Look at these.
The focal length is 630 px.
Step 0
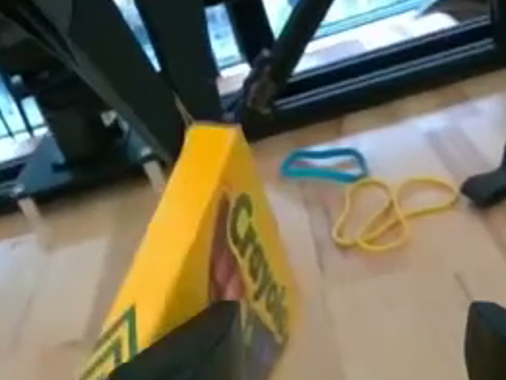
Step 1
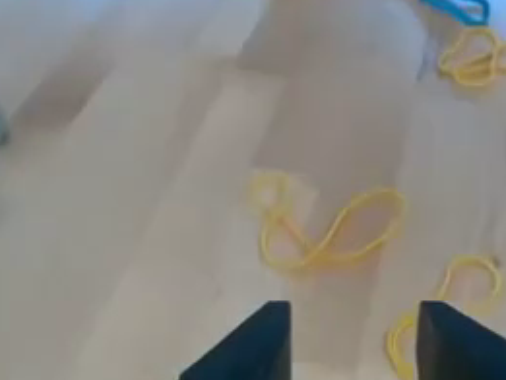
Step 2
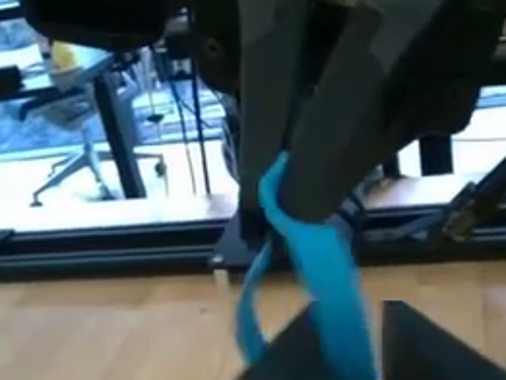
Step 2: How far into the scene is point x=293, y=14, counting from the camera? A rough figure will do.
129 millimetres

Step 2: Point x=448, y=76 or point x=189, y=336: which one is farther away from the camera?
point x=189, y=336

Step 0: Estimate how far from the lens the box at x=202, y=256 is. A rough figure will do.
106 millimetres

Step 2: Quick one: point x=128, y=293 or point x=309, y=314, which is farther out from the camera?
point x=128, y=293

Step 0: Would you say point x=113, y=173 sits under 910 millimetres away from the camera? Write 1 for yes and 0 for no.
1

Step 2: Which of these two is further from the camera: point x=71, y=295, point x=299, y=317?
point x=71, y=295

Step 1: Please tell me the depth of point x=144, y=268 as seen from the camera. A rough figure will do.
365 millimetres

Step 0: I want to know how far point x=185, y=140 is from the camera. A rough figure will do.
125 millimetres

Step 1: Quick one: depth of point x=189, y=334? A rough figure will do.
330 millimetres

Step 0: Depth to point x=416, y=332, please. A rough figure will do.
289 millimetres

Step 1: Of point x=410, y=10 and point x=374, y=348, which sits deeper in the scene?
point x=410, y=10

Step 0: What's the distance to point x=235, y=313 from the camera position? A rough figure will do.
100 millimetres

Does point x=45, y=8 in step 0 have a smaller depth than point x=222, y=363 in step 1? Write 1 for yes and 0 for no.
0

